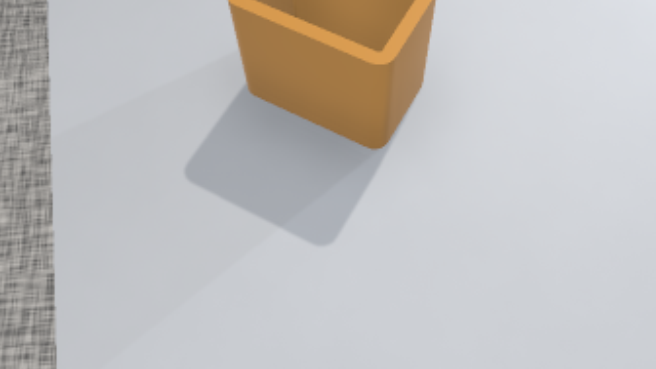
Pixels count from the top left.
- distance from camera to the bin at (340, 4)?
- around 414mm
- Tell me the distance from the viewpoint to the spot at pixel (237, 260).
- around 385mm
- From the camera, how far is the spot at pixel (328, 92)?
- around 388mm
